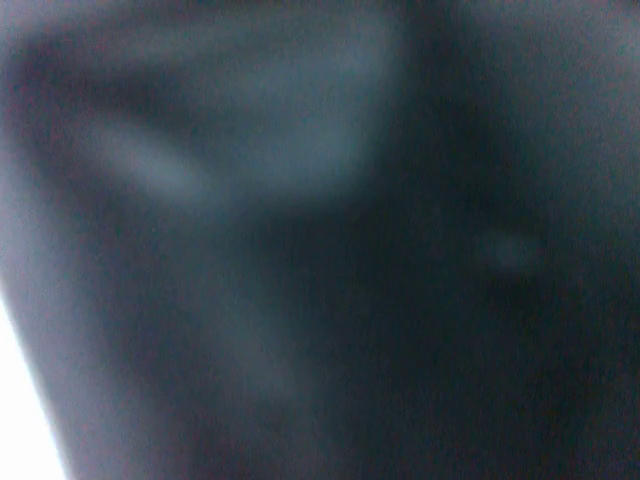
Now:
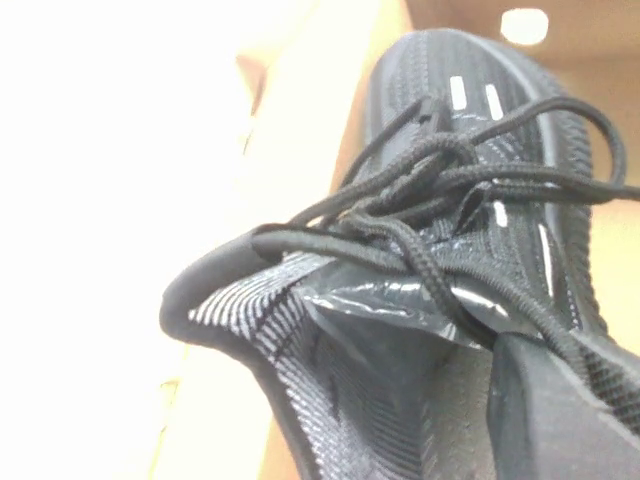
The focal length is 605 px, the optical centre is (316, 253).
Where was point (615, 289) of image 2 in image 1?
out of view
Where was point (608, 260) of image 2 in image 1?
out of view
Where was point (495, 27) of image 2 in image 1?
out of view
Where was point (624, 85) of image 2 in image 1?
out of view
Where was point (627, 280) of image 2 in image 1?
out of view
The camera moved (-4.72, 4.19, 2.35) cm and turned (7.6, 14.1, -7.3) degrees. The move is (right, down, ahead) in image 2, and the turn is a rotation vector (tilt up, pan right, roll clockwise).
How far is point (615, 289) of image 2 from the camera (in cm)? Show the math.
Same point in image 1: out of view, so can't triangulate
Estimated depth ≈ 31.7 cm
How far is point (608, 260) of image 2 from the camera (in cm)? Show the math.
Same point in image 1: out of view, so can't triangulate
Estimated depth ≈ 32.2 cm
